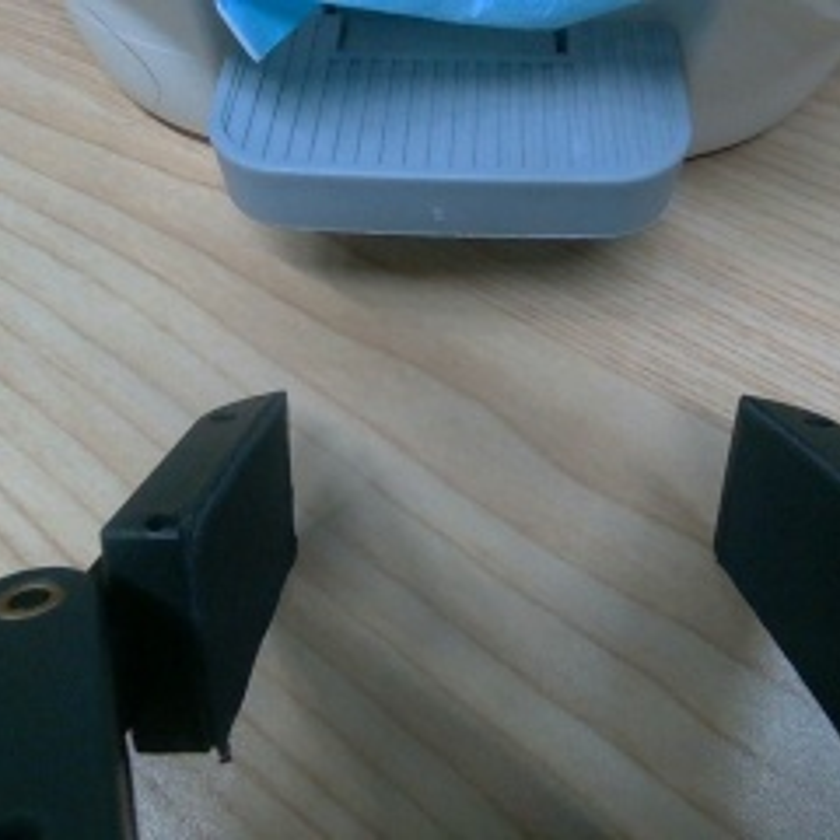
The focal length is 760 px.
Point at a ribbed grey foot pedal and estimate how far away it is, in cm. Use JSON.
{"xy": [404, 127], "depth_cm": 10.7}
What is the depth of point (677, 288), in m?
0.13
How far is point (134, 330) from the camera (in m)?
0.13
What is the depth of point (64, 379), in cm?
12.2
